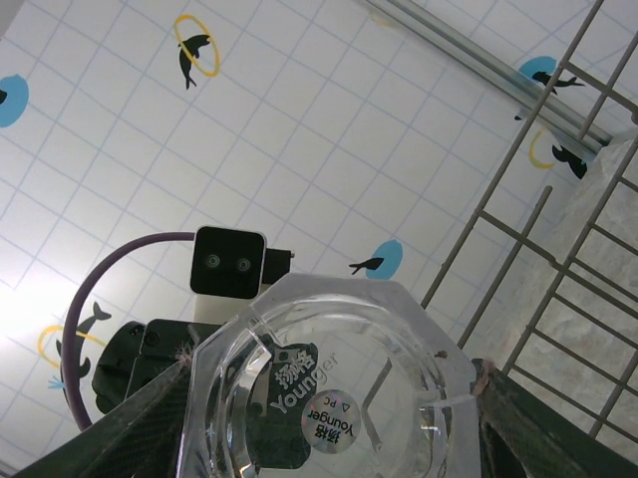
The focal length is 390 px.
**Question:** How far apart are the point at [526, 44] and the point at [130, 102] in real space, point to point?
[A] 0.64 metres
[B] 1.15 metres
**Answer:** [A] 0.64 metres

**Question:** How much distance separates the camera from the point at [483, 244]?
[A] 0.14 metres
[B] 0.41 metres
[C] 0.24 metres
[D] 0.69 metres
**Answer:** [D] 0.69 metres

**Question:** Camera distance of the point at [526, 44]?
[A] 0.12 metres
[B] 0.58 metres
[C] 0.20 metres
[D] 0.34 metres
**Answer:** [B] 0.58 metres

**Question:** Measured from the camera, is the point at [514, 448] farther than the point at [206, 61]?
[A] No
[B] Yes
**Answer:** [A] No

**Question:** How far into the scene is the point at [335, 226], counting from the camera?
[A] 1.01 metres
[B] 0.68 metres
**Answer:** [B] 0.68 metres

